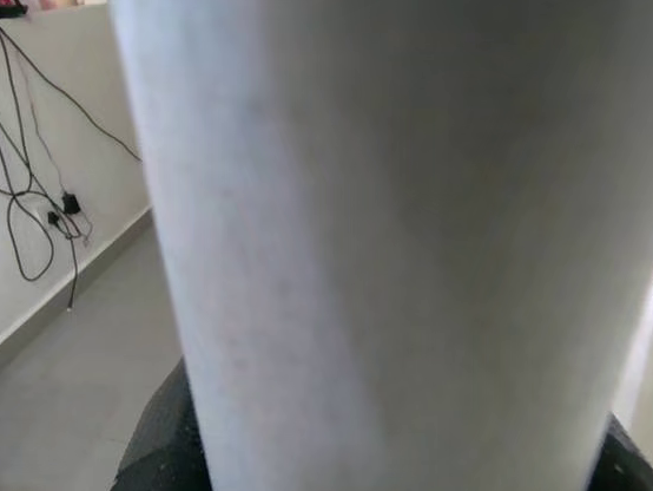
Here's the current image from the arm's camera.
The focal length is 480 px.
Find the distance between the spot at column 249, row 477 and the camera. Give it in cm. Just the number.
6.0
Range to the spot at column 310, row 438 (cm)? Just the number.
5.6
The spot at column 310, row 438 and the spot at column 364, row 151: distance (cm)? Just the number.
3.4
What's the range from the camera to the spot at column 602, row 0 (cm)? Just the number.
3.9
